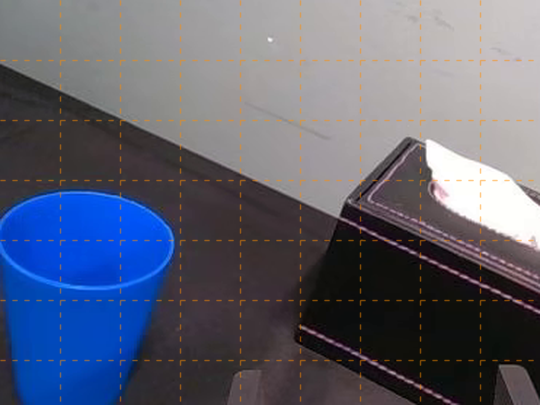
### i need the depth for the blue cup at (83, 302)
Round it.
About 8 inches from the camera.

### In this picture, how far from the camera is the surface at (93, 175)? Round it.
Roughly 17 inches.

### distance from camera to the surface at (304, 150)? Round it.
Its depth is about 29 inches.

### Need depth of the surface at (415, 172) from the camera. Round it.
Approximately 13 inches.

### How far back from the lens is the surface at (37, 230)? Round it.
The depth is 10 inches.

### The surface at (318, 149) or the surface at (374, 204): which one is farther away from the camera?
The surface at (318, 149), it's more distant.

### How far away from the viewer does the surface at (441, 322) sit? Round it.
Roughly 11 inches from the viewpoint.

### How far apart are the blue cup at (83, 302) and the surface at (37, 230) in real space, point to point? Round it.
Straight line: 2 inches.

